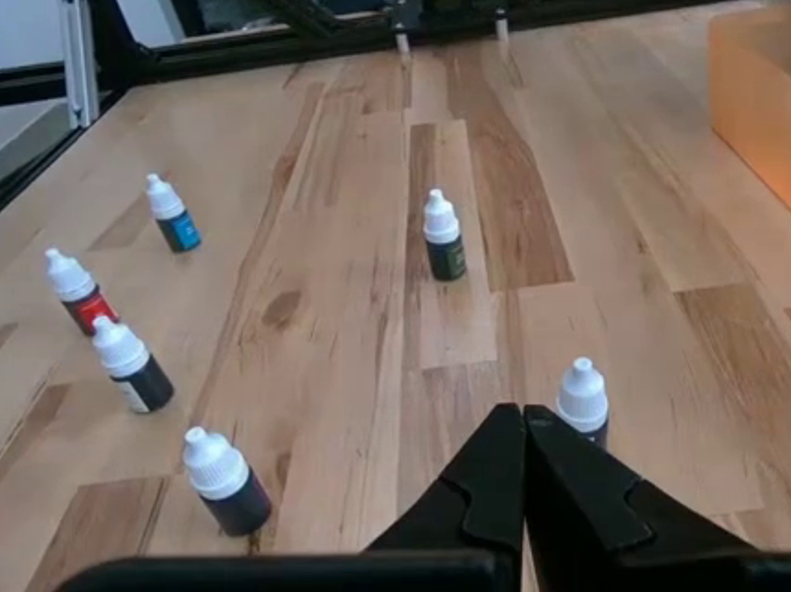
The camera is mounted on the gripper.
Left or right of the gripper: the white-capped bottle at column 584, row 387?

right

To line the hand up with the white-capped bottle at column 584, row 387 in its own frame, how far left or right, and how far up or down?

right 2.9 cm; down 3.2 cm

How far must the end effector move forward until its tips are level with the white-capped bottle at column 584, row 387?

around 8.2 cm

